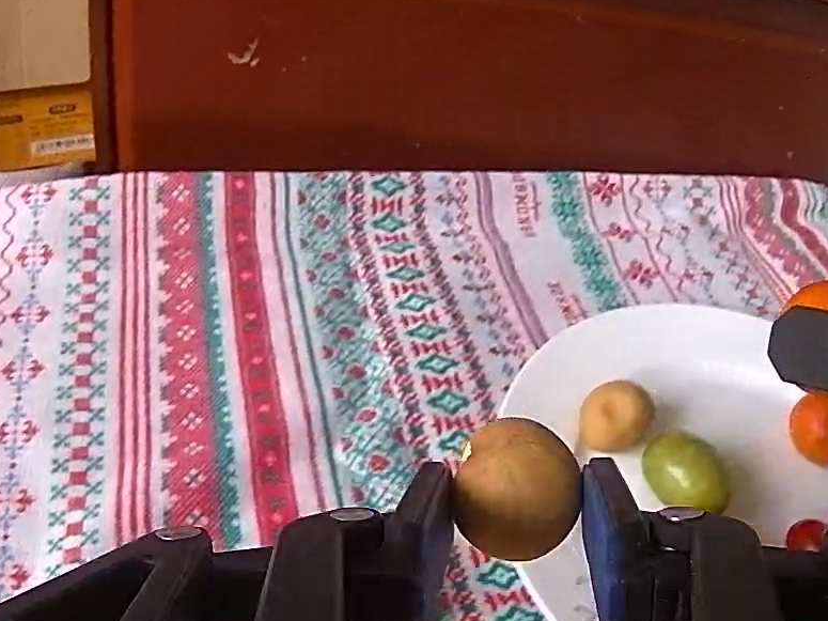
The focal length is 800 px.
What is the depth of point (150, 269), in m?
0.311
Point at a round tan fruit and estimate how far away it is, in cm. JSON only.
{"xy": [518, 488], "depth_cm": 14.3}
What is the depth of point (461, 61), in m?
0.367
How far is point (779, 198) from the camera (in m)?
0.462
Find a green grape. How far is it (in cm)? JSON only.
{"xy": [686, 470], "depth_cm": 26.5}
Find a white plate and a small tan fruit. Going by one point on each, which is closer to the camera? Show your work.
White plate: pixel (694, 358), depth ~ 34.2 cm
Small tan fruit: pixel (614, 414), depth ~ 28.1 cm
Comparison: 28.1 < 34.2
Closer: small tan fruit
